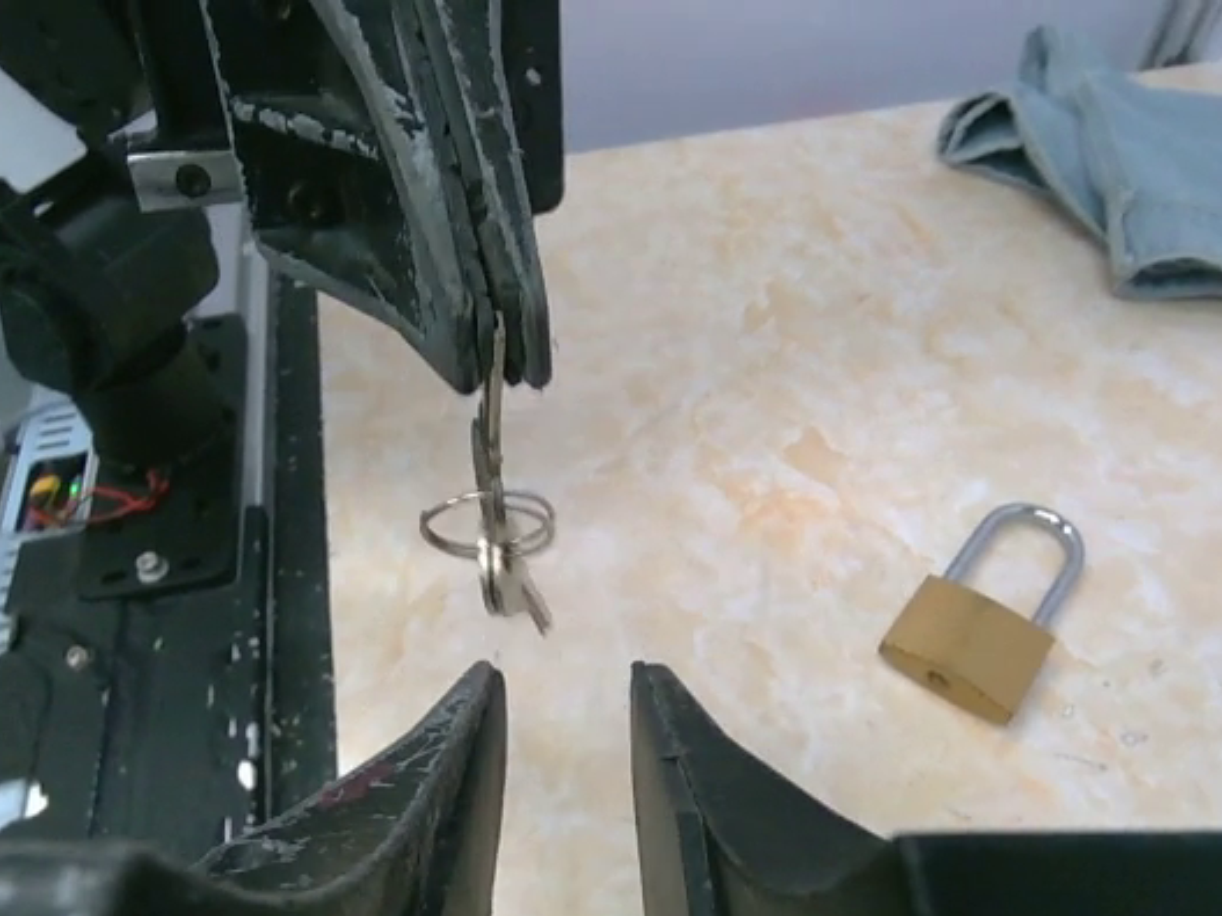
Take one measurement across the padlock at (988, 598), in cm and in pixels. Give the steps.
Actual size: about 5.5 cm
Edges: (944, 571), (1054, 640)
Size in pixels = sqrt((1054 - 944)^2 + (640 - 571)^2) = 130 px
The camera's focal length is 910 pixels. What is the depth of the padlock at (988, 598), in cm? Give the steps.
Distance = focal length * actual size / size in pixels = 910 * 5.5 / 130 = 38.5 cm
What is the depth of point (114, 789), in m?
0.355
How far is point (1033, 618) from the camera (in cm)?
38.7
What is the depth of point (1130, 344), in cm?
49.6
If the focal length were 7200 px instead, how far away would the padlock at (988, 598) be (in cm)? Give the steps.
Distance = focal length * actual size / size in pixels = 7200 * 5.5 / 130 = 304.6 cm
